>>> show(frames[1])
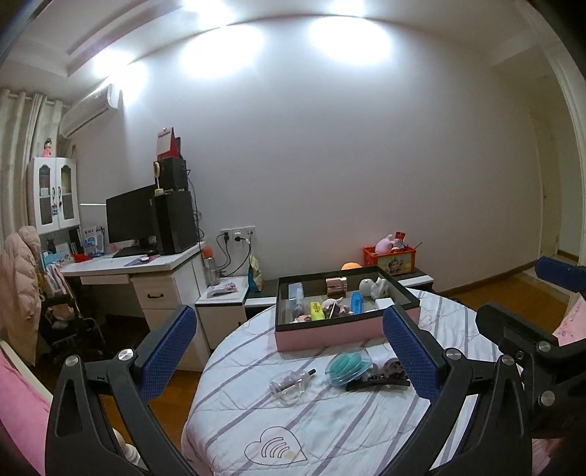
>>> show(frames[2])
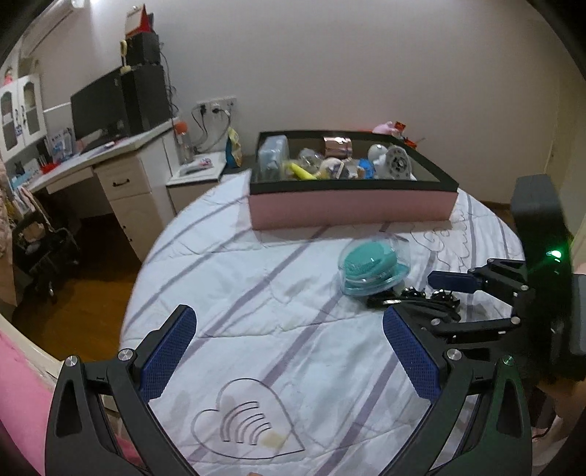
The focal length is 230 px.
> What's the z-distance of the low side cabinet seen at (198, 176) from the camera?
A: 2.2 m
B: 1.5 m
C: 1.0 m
C
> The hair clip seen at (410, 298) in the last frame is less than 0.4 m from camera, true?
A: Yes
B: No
A
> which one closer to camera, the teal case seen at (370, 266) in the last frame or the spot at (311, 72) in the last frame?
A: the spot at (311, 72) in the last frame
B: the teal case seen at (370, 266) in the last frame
B
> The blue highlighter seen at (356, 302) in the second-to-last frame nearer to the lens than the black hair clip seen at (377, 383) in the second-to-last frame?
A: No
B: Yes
A
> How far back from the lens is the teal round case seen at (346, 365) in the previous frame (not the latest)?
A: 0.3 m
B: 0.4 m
A
